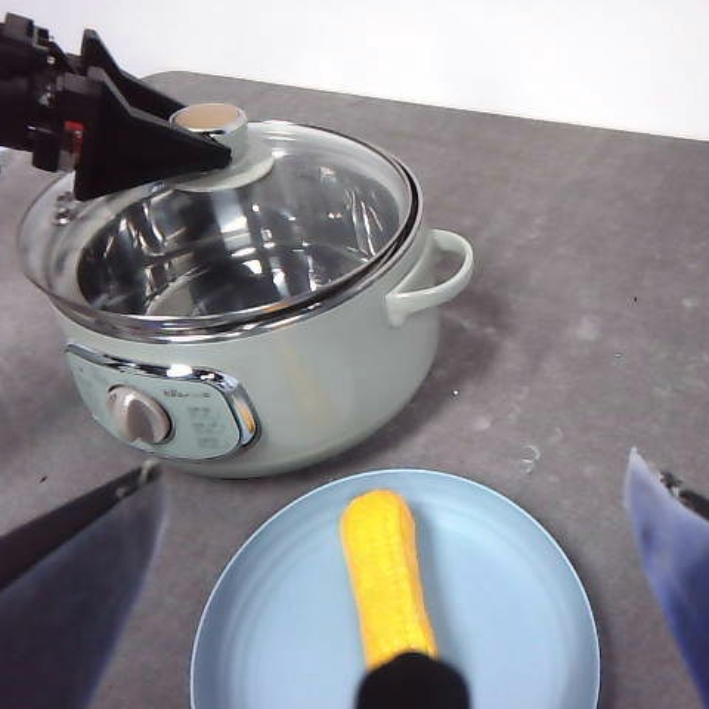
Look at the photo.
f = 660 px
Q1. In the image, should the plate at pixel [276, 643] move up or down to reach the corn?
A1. up

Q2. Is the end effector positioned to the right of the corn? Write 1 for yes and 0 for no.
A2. 1

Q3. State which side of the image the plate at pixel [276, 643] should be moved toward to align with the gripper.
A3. right

